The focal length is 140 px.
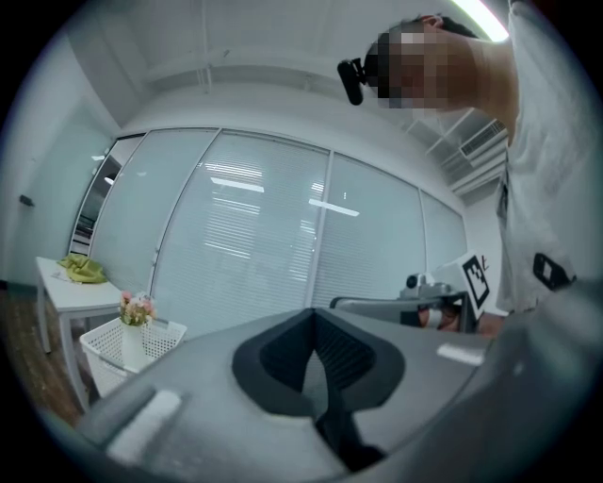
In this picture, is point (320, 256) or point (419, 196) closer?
point (320, 256)

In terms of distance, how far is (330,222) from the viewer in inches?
42.26

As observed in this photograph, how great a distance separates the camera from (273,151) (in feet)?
3.73

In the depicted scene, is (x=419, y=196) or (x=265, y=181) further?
(x=419, y=196)

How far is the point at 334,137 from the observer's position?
130.2 cm

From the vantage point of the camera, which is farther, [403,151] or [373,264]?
[403,151]

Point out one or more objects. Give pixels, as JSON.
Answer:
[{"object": "flowers", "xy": [138, 307]}, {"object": "basket", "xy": [113, 351]}]

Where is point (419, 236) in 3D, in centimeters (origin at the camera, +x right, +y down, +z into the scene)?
(116.8, -4.4, 122.8)

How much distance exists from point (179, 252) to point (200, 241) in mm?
184

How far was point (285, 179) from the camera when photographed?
108.7 cm

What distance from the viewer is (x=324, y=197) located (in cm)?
110.3

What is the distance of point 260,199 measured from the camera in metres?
1.01

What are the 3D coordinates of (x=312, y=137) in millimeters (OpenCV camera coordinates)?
(65, -1041, 1243)

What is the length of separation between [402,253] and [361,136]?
1.39m

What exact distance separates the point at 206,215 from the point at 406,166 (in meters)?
2.18

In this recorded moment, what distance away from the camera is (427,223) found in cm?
129.1

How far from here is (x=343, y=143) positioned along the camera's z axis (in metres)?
1.30

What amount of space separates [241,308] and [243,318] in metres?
0.07
